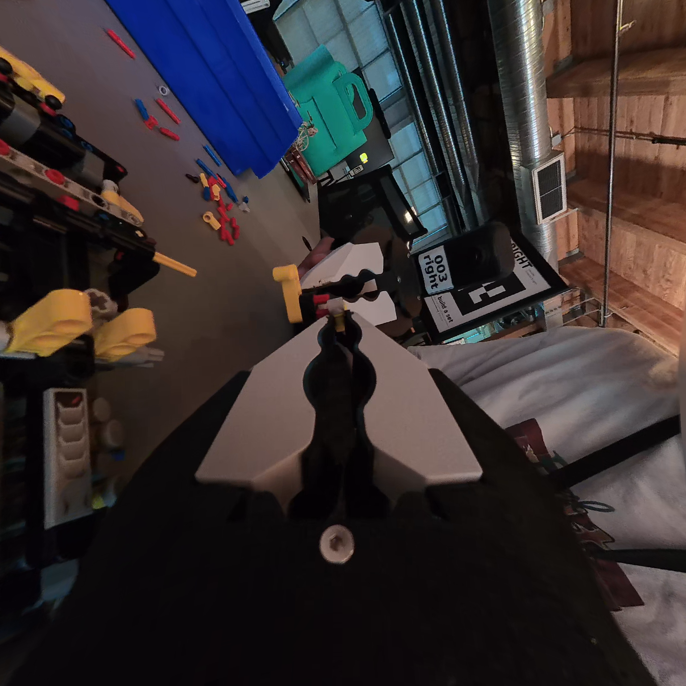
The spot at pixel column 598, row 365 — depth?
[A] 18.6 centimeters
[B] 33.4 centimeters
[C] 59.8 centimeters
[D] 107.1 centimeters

B

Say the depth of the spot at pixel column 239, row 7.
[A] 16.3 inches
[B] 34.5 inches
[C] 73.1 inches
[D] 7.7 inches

A

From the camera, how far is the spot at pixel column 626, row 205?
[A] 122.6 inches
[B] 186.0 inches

A

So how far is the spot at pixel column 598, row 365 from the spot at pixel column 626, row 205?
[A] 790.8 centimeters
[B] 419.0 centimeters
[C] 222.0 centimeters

B

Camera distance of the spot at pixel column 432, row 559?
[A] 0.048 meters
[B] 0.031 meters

A

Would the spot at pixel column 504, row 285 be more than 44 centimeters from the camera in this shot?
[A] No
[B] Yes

B

